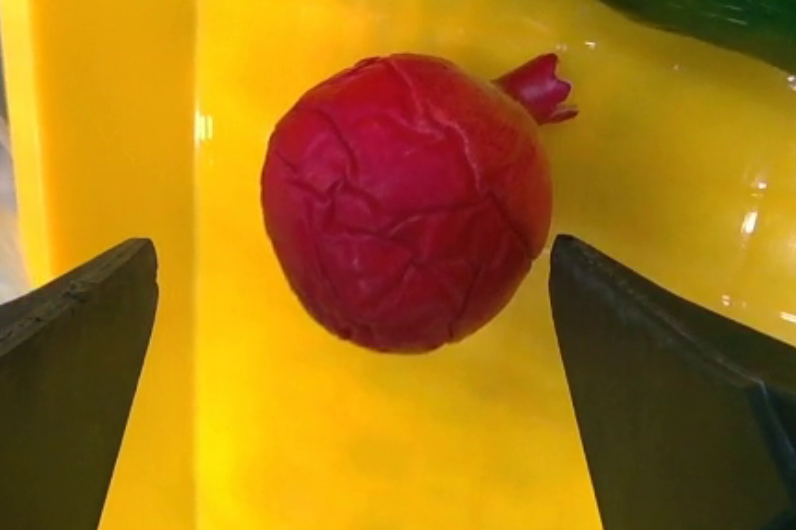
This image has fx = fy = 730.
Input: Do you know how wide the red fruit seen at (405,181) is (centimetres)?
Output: Around 6.1 centimetres across.
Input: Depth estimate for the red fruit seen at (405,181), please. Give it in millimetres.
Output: 137 millimetres from the camera.
